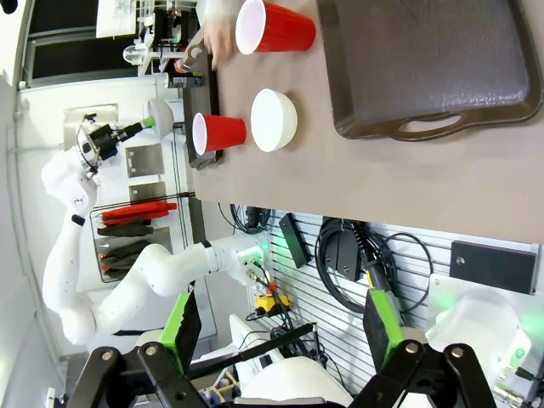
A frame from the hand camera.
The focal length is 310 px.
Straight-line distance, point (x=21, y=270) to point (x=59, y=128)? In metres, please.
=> From point (x=21, y=270) to point (x=59, y=128) it is 2.040m.
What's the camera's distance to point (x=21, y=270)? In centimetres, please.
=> Point (x=21, y=270) has a depth from the camera of 305.3cm.
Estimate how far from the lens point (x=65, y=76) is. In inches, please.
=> The camera is separated from point (x=65, y=76) by 139.2in.
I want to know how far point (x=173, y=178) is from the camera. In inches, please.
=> The estimated depth of point (x=173, y=178) from the camera is 165.3in.
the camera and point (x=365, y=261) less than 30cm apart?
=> No
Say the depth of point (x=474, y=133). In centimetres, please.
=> The distance between the lens and point (x=474, y=133) is 27.3cm.
